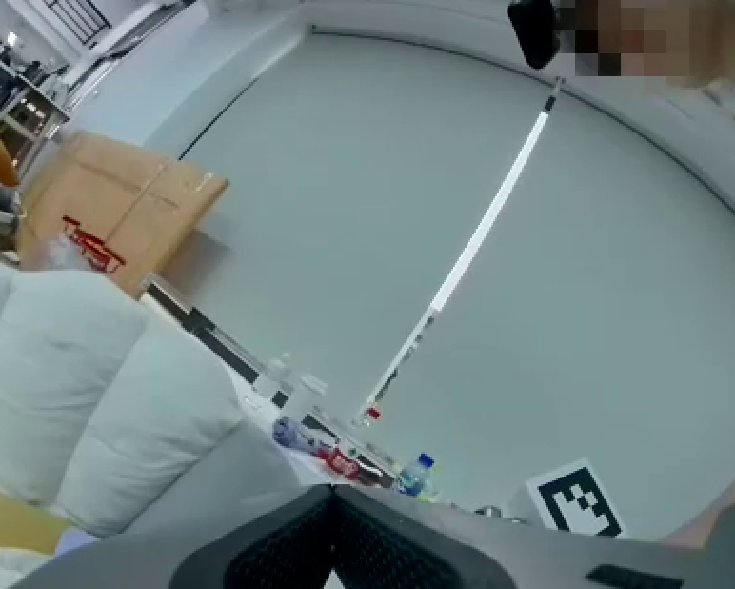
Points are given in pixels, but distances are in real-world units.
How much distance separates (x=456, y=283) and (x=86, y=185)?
2.141 m

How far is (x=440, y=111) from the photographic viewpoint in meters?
1.456

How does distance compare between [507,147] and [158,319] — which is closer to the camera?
[158,319]

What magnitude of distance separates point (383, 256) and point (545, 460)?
985 millimetres

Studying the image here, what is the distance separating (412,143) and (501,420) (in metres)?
1.282

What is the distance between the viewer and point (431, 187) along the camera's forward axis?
4.195 feet

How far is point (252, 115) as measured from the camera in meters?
1.665

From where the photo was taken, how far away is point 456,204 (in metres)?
1.235

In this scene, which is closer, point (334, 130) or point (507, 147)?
point (507, 147)

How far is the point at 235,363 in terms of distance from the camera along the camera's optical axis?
3.753 ft

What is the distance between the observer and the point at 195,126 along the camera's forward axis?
1646 mm

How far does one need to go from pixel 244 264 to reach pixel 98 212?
91.5 centimetres

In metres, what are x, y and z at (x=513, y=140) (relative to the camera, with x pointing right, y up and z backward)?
(0.728, 0.779, -1.342)

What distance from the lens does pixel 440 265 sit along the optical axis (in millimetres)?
1146

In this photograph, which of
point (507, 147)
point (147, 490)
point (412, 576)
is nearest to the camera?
point (412, 576)

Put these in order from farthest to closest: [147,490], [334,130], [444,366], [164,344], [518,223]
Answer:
[334,130] → [518,223] → [444,366] → [164,344] → [147,490]

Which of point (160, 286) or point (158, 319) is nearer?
point (158, 319)

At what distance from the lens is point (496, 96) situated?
147.4 centimetres

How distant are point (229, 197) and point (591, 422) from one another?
191.9 cm

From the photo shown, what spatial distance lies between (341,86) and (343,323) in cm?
149.6

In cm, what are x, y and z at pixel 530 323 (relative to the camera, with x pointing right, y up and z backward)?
(61.5, -9.2, -103.3)

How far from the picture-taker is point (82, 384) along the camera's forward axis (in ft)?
1.012

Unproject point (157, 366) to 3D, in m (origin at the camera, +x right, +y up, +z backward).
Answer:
(-0.365, -0.117, -0.412)
